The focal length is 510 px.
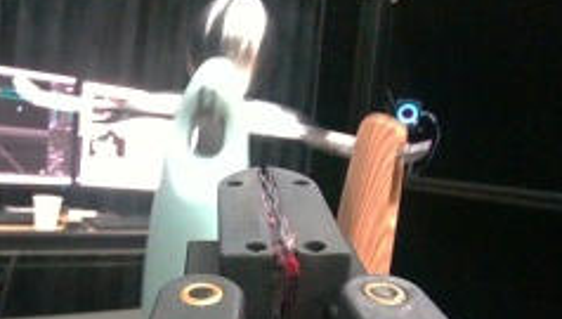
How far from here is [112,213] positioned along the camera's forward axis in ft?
5.49

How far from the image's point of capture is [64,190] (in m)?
1.57

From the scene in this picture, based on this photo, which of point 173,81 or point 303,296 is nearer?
point 303,296

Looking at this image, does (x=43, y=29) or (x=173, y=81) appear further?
(x=173, y=81)

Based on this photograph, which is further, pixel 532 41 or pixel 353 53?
pixel 353 53

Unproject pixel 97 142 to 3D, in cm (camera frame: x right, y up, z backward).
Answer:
(-58.6, 5.4, -158.8)

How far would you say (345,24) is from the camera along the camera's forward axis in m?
1.64

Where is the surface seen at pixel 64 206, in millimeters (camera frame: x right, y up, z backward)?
(-707, -153, -1598)

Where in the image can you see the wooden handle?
(369, 183)

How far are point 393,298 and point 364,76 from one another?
5.176ft

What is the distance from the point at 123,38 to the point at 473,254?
1.48 m

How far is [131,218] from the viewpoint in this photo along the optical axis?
162.8 cm

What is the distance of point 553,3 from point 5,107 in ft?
4.71

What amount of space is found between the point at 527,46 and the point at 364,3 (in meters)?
0.50

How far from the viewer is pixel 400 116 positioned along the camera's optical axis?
1.58 metres

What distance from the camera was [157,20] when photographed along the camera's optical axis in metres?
2.12

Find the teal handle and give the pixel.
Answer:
(197,176)

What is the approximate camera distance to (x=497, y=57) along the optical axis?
1387 millimetres

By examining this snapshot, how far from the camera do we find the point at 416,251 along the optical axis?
152.5cm
